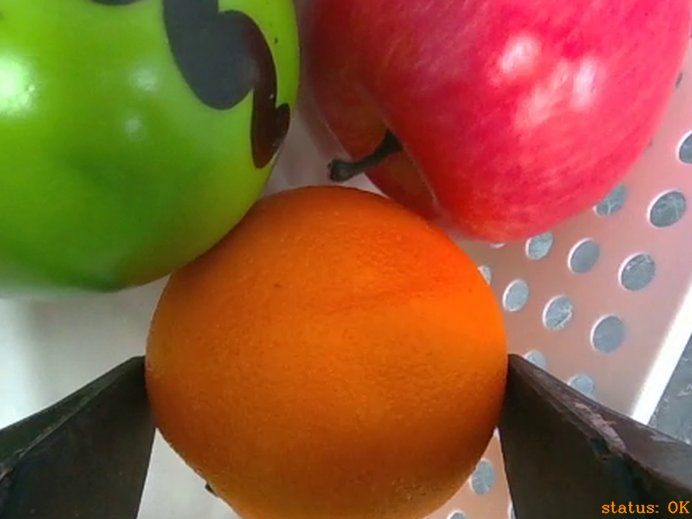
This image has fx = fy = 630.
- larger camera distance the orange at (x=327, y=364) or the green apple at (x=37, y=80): The orange
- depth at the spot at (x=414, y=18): 10.8 centimeters
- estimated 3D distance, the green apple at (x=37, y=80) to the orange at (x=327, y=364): 6.2 centimeters
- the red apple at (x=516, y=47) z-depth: 10.5 centimeters
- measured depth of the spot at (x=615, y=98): 11.2 centimeters
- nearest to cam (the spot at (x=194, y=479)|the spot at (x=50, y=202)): The spot at (x=50, y=202)
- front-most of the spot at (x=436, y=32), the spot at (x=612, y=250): The spot at (x=436, y=32)
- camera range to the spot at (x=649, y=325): 12.9 centimeters
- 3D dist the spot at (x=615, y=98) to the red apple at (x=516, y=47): 2.2 centimeters
